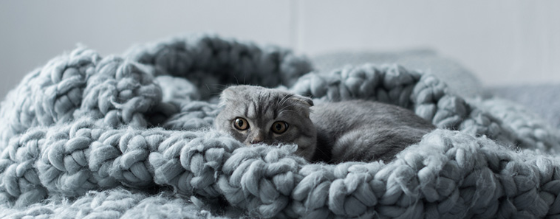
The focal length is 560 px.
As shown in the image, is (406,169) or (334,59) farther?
(334,59)

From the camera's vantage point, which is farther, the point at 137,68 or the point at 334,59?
the point at 334,59

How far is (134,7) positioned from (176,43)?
58.2 inches

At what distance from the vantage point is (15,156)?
630mm

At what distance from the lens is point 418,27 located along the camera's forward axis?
2.03 metres

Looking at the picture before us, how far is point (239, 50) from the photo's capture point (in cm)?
105

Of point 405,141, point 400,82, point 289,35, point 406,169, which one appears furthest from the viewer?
point 289,35

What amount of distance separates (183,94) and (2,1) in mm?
1945

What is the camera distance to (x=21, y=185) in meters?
0.62

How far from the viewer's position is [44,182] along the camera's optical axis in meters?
0.60

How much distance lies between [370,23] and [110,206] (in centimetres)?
168

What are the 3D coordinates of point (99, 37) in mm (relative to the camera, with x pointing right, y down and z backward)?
(-769, -305, -2436)

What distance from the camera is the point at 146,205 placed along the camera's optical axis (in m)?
0.54

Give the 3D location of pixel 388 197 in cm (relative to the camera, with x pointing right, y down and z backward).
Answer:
(9, 8, -48)

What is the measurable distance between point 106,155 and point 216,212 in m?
0.13

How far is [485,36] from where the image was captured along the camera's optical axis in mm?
1894

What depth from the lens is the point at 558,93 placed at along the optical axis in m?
1.34

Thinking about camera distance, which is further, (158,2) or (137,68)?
(158,2)

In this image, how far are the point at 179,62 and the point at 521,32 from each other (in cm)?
126

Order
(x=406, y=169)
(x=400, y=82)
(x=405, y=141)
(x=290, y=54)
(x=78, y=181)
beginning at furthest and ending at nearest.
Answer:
(x=290, y=54)
(x=400, y=82)
(x=405, y=141)
(x=78, y=181)
(x=406, y=169)

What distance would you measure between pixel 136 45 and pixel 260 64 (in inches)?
9.0

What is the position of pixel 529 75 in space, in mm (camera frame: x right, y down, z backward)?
(821, -112, -1827)

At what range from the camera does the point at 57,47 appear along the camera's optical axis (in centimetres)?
247
